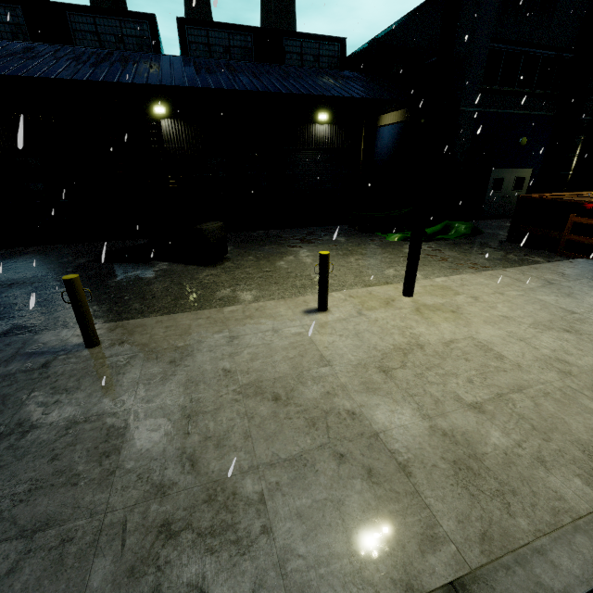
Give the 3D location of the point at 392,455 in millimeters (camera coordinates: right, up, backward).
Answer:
(960, -1590, -2967)

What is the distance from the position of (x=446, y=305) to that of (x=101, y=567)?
6.27 metres

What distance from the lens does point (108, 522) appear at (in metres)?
2.43

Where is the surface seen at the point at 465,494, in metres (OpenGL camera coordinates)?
(1.49, -1.74, -2.61)

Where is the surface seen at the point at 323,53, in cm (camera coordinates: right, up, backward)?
(187, 1660, -2023)

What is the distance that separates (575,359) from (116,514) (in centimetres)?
602

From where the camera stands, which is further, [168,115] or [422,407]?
[168,115]

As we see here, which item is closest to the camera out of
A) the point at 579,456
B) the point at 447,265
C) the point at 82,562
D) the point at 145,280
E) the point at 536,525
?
the point at 82,562

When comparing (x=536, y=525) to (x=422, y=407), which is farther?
(x=422, y=407)

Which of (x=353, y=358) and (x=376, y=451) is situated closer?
(x=376, y=451)

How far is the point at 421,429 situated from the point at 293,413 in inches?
56.2

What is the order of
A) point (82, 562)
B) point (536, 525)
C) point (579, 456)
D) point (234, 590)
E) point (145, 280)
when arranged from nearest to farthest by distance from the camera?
1. point (234, 590)
2. point (82, 562)
3. point (536, 525)
4. point (579, 456)
5. point (145, 280)

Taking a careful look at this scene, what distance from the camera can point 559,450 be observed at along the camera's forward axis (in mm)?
3000

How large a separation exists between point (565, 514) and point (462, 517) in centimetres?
86

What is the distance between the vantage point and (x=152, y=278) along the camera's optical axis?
26.8ft

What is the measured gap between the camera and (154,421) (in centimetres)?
339

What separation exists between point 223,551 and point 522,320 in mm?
5966

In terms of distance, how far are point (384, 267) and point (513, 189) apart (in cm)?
1327

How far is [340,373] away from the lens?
4137 mm

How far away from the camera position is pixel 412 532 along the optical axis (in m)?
2.34

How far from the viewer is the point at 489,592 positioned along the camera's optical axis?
1992 millimetres

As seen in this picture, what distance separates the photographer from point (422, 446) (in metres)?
3.06

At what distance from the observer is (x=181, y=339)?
16.4 ft
